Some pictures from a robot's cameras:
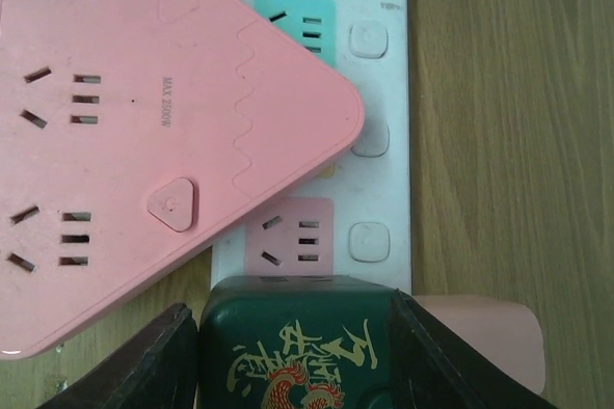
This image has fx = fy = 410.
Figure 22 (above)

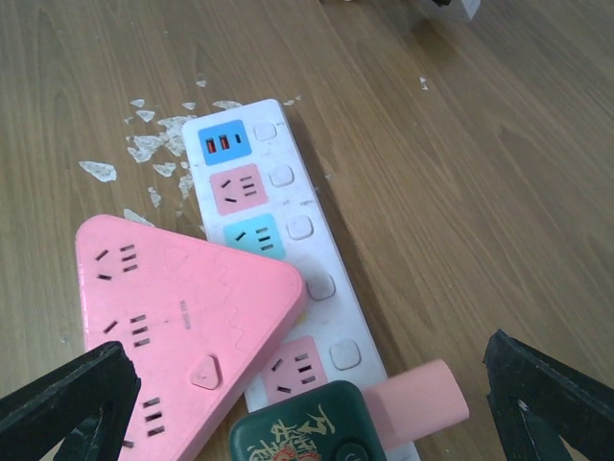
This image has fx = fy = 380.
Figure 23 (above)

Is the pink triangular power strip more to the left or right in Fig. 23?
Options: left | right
left
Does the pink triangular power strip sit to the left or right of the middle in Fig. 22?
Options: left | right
left
